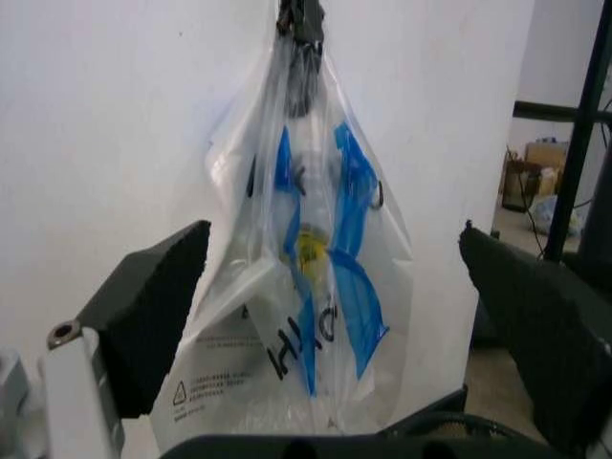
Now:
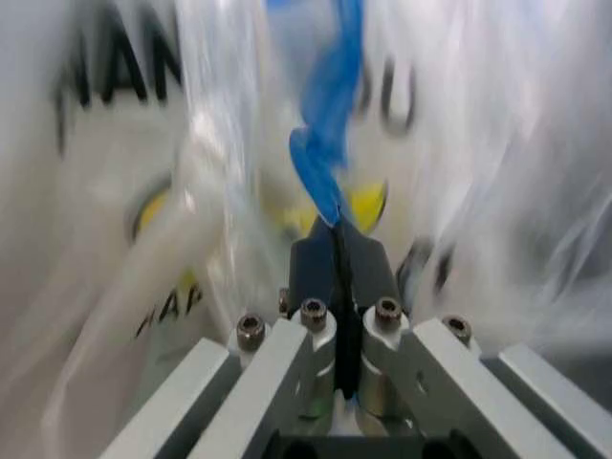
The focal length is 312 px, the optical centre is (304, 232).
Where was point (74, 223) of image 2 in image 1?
[235, 248]
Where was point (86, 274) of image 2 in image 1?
[236, 273]
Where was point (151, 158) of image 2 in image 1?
[267, 219]
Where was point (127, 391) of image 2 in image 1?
[246, 341]
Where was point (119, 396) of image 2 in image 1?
[242, 343]
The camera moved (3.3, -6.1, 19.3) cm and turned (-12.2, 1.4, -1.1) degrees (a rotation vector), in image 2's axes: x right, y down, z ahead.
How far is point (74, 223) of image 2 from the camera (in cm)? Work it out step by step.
Match in image 1: (235, 248)
Lens distortion: small
Corrected for the turn = (235, 248) rotated by (12.2, -1.4, 1.1) degrees = (226, 180)
Disparity in x = 226 - 74 = 152 px
Pixels from centre = 226 - 304 = -78 px
Depth = (focal length * move right - pixels from centre * move ahead) / disparity = (312 * 3.3 - (-78) * 19.3) / 152 = (1029.6 - (-1505.4)) / 152 = 2535 / 152 = 16.7 cm
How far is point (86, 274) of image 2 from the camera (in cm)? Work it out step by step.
Match in image 1: (236, 273)
Lens distortion: small, but non-square pixels can throw off triangulation
Depth by eye ≈ 17.3 cm
